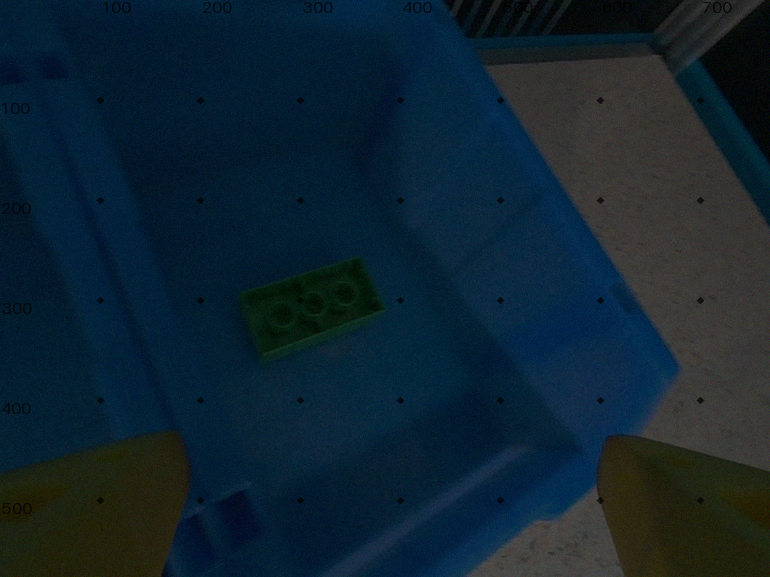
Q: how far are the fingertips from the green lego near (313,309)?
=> Distance from the fingertips to the green lego near (313,309): 146 millimeters.
